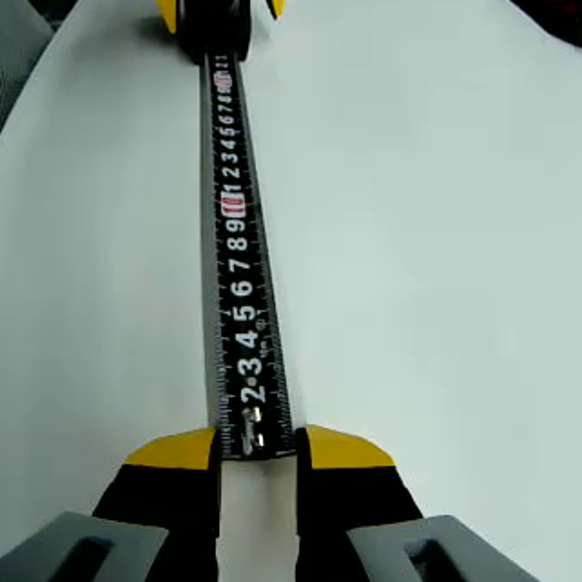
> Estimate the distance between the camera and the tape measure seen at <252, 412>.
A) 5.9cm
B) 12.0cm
B) 12.0cm
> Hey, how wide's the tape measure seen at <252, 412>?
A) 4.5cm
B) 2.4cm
B) 2.4cm
